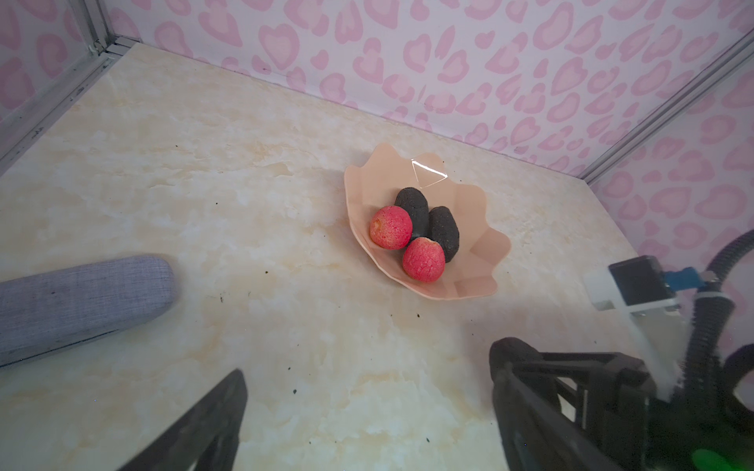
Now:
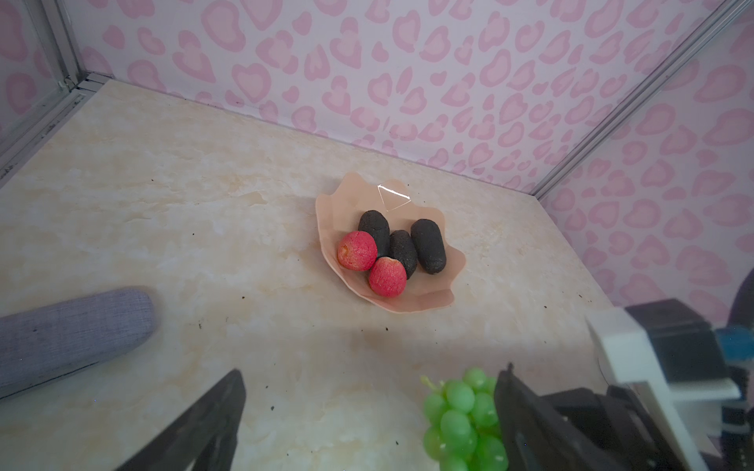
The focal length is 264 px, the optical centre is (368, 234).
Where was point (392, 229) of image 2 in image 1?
[431, 206]
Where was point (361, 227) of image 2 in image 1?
[397, 203]
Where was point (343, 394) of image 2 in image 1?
[370, 382]
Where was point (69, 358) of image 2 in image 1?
[87, 324]
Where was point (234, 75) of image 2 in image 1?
[261, 37]
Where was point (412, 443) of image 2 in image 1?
[444, 442]
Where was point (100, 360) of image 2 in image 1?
[120, 329]
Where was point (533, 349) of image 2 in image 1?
[581, 349]
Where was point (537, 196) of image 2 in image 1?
[587, 179]
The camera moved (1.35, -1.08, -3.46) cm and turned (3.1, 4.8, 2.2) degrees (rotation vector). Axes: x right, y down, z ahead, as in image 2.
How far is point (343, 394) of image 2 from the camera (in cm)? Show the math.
Same point in image 1: (370, 382)
Lens distortion: small, but non-square pixels can throw off triangulation
Estimated depth ≈ 30.5 cm
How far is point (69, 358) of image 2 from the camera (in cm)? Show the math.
Same point in image 1: (87, 324)
Lens distortion: small, but non-square pixels can throw off triangulation
Estimated depth ≈ 21.4 cm
